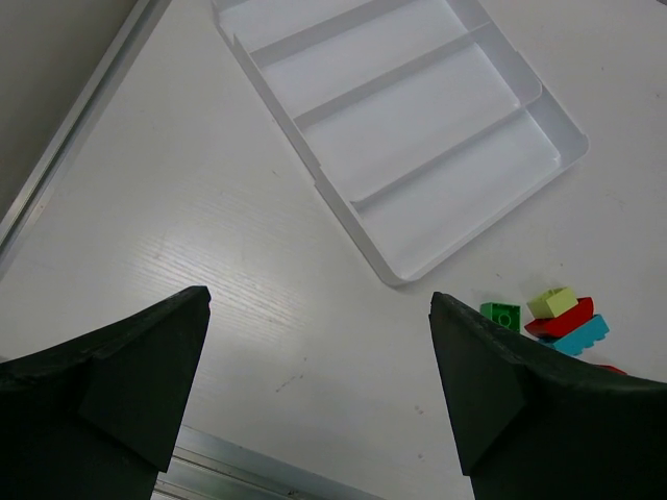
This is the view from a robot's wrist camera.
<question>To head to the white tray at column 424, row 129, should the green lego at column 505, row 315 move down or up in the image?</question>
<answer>up</answer>
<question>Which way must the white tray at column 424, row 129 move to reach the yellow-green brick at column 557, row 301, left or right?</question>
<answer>right</answer>
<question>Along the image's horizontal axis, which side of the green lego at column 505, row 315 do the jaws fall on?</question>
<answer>left</answer>
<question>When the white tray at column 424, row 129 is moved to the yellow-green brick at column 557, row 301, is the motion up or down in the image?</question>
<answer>down</answer>
